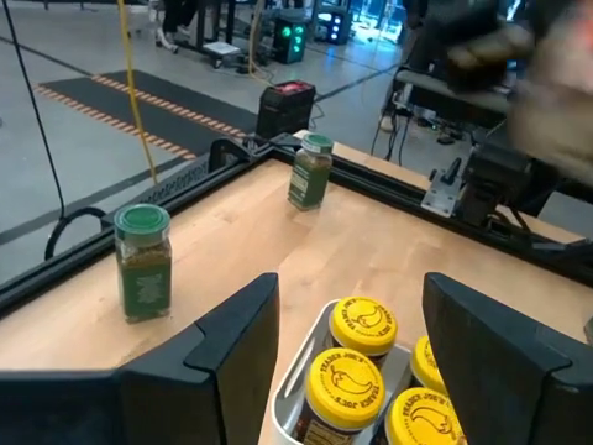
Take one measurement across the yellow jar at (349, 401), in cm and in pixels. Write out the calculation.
Physical span: about 4.4 cm
Edge pixels: (305, 391), (379, 409)
Span in pixels = sqrt((379 - 305)^2 + (409 - 391)^2) = 76 px
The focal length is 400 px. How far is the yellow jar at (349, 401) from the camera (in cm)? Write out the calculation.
Distance = focal length * physical span / span in pixels = 400 * 4.4 / 76 = 23.2 cm
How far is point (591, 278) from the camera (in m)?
0.597
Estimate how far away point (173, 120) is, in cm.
278.0
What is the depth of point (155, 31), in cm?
452.9
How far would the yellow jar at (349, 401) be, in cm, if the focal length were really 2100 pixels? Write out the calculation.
Distance = focal length * physical span / span in pixels = 2100 * 4.4 / 76 = 121.6 cm
